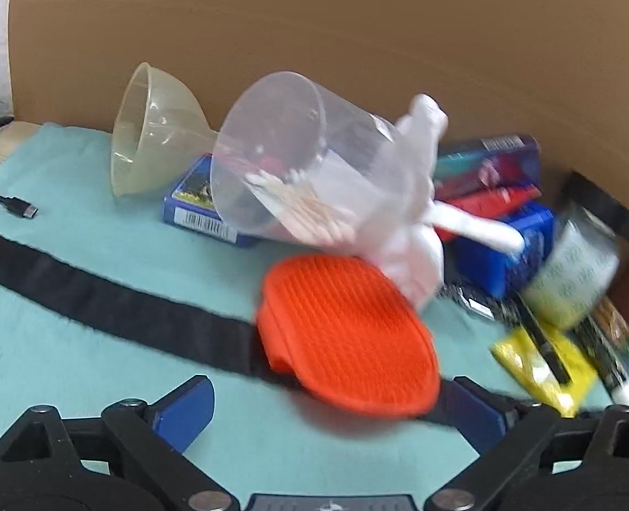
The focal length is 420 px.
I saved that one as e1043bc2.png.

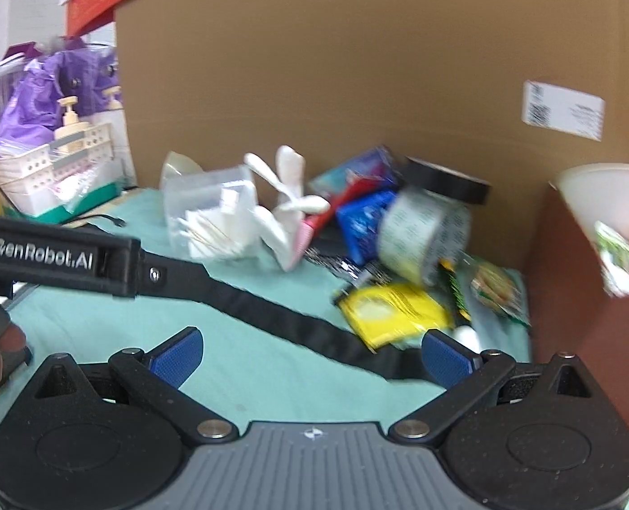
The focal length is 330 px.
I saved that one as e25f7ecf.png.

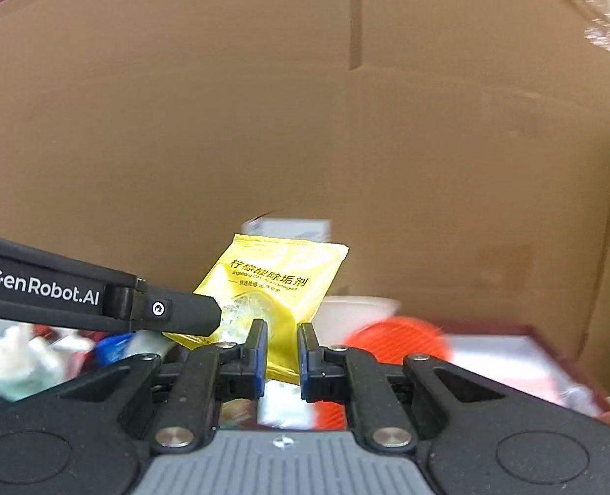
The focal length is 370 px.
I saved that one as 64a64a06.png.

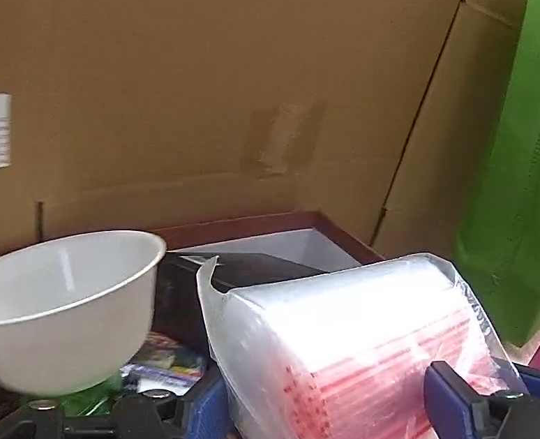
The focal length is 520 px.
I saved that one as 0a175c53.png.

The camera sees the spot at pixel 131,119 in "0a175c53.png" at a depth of 27.6 cm.
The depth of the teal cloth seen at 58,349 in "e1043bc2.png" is 15.8 cm.
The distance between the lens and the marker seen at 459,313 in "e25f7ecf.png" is 23.1 cm.
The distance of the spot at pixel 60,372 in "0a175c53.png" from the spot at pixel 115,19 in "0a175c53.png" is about 16.6 cm.
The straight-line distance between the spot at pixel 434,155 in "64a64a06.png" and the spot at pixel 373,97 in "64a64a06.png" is 8.0 cm.
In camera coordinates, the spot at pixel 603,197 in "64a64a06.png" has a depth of 30.7 cm.
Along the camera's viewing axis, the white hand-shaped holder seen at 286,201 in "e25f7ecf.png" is 31.9 cm out.
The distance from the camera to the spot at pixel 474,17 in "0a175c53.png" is 41.1 cm.
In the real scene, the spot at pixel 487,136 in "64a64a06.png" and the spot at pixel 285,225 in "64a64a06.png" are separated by 22.0 cm, point to point.
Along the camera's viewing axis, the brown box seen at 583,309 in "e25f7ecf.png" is 14.0 cm out.
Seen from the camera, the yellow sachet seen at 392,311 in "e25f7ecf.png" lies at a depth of 25.1 cm.
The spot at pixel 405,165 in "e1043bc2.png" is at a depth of 20.2 cm.
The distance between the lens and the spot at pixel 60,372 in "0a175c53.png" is 19.4 cm.
